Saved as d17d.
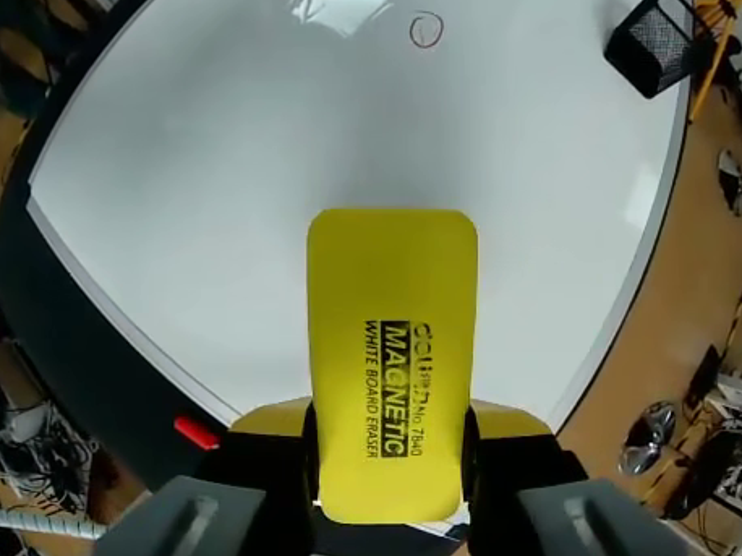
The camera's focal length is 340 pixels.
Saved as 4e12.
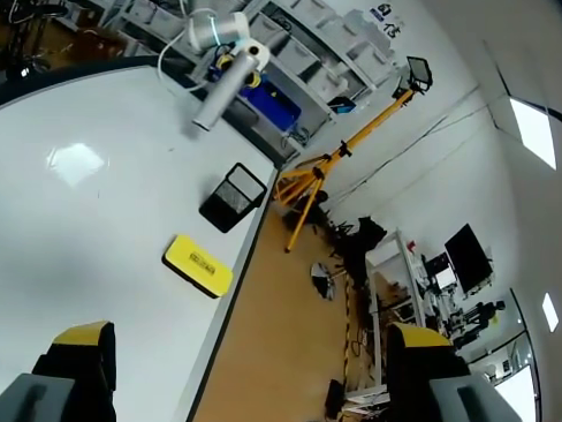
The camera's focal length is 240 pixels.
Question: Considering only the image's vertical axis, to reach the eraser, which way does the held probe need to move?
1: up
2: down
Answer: 2: down

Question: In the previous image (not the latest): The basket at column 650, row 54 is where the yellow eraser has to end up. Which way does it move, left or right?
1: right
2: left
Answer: 1: right

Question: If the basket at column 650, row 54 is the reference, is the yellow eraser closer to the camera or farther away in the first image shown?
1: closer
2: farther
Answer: 1: closer

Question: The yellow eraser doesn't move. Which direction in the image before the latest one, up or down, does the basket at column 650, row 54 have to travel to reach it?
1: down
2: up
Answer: 1: down

